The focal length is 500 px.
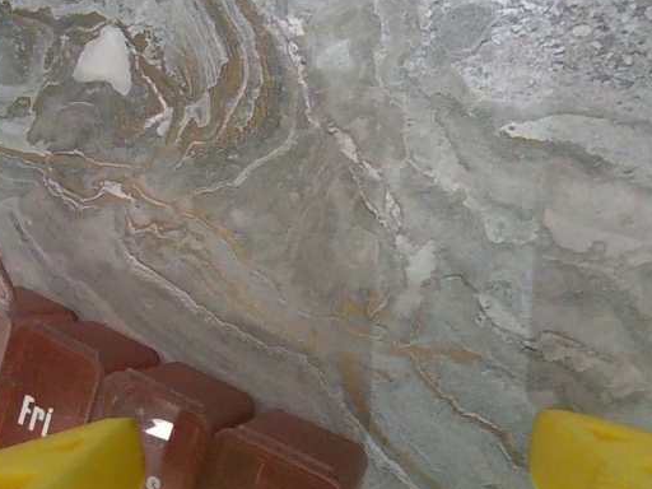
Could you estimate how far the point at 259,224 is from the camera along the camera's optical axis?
4.76 inches

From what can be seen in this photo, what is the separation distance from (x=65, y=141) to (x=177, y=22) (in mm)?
47

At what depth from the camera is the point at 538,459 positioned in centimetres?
9.0

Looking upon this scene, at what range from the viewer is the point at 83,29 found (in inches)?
5.66

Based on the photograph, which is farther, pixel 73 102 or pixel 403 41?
pixel 73 102

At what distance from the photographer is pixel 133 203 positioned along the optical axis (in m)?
0.13

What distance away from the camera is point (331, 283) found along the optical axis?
114 mm

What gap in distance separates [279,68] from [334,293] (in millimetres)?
56

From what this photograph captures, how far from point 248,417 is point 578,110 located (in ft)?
0.31

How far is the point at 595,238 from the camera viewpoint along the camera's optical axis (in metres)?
0.10

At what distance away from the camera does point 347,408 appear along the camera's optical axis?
111 mm

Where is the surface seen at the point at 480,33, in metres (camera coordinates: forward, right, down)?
(0.106, 0.033, -0.045)

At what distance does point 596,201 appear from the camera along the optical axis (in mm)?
97

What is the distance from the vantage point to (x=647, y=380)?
92 millimetres

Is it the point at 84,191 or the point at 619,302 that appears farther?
the point at 84,191

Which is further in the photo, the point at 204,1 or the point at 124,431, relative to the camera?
the point at 204,1

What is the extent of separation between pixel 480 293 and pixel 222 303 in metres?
0.06

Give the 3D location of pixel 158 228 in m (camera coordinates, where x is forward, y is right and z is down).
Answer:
(0.131, -0.044, -0.004)

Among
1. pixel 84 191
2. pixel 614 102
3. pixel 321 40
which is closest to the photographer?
pixel 614 102

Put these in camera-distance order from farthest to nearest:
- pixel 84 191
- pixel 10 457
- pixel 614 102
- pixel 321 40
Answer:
1. pixel 84 191
2. pixel 321 40
3. pixel 614 102
4. pixel 10 457

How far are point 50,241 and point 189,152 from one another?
52 mm

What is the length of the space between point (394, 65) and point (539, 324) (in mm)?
64

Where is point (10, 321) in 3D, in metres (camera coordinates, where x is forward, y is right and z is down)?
(0.116, -0.074, 0.018)
